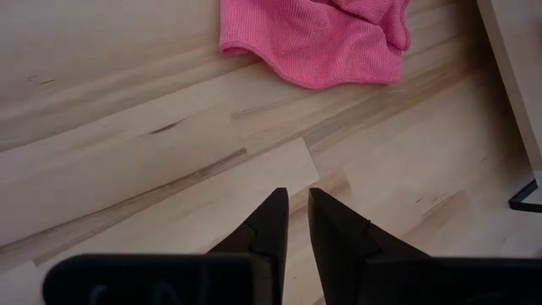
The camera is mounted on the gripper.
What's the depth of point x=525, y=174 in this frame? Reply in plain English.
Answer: Point x=525, y=174 is at a depth of 355 millimetres.
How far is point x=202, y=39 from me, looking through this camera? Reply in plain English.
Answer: The camera sees point x=202, y=39 at a depth of 212 millimetres.
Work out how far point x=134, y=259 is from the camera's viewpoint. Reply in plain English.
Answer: The depth of point x=134, y=259 is 35 millimetres.
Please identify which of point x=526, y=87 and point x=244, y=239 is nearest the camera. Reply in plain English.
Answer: Of point x=244, y=239 and point x=526, y=87, the one nearer the lens is point x=244, y=239.
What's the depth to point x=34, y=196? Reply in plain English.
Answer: Point x=34, y=196 sits 169 millimetres from the camera.
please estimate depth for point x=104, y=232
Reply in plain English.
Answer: Along the camera's viewing axis, point x=104, y=232 is 182 millimetres out.
